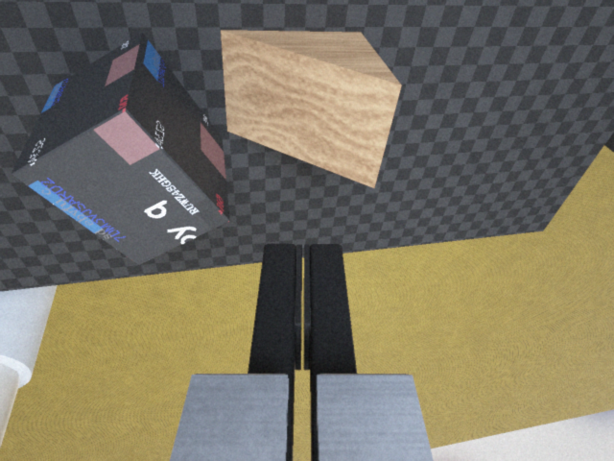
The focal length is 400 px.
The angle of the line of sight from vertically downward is 48°.
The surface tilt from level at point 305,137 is 40°.
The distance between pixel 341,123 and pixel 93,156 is 13 cm.
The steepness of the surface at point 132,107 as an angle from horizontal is 90°.
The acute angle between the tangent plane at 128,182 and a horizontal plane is 0°.
